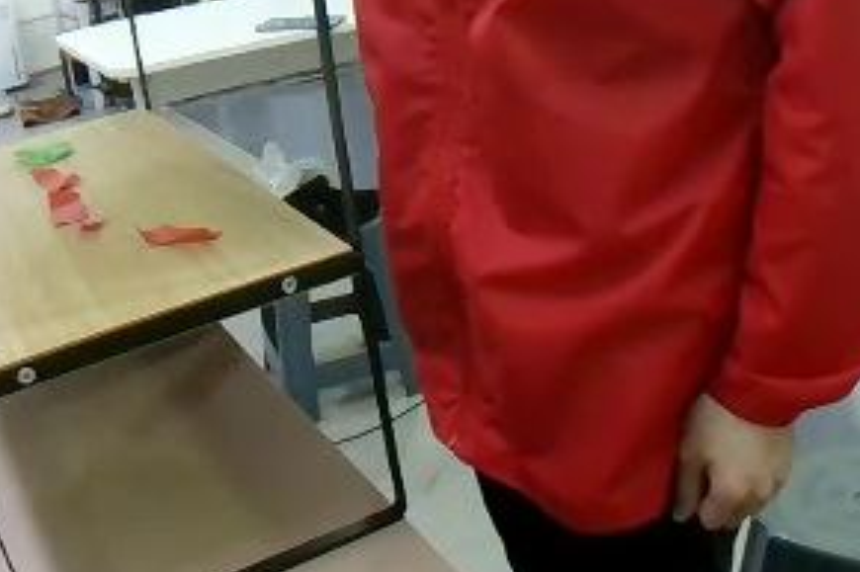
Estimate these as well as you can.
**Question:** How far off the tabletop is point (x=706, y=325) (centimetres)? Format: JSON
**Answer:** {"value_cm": 5.1}

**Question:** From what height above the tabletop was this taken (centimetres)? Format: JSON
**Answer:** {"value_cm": 36.0}

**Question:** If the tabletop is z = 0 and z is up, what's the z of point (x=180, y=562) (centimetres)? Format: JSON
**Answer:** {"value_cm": 0.0}

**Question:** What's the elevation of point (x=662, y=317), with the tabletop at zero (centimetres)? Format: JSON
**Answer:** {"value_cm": 6.2}

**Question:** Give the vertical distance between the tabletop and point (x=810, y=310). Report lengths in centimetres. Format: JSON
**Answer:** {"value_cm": 8.2}

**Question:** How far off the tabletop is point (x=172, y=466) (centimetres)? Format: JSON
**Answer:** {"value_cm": 0.0}

